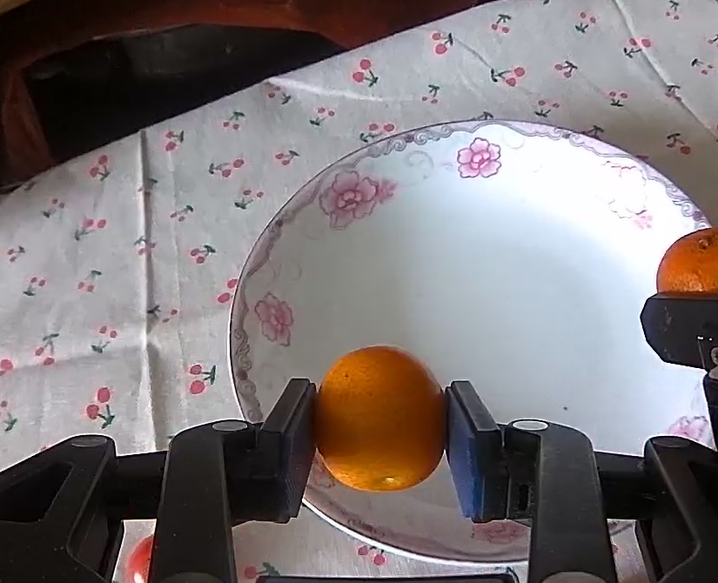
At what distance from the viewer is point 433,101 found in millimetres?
335

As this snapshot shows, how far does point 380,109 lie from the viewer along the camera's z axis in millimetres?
338

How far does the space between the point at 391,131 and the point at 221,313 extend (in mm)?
129

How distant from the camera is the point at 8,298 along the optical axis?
29.8 cm

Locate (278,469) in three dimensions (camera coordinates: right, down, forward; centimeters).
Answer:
(-1.4, 3.0, 10.8)

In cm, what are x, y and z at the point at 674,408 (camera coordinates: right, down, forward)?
(10.6, 4.1, 20.0)

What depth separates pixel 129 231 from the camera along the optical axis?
0.313 meters

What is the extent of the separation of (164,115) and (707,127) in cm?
33.5

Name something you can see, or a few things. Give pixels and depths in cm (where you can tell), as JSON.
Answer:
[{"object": "white flowered plate", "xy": [501, 284], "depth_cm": 25.4}, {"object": "small red tomato", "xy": [138, 565]}, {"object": "cherry-print cloth", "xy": [57, 269], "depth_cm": 30.5}]

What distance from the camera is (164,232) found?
0.308 m

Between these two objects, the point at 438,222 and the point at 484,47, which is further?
the point at 484,47

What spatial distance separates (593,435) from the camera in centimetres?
20.9

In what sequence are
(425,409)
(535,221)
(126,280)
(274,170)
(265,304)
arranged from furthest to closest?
(274,170)
(126,280)
(535,221)
(265,304)
(425,409)

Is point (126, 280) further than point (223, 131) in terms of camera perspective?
No

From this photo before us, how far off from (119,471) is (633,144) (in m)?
0.284

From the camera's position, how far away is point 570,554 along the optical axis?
6.8cm

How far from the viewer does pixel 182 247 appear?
30.1 cm

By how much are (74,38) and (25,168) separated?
87 millimetres
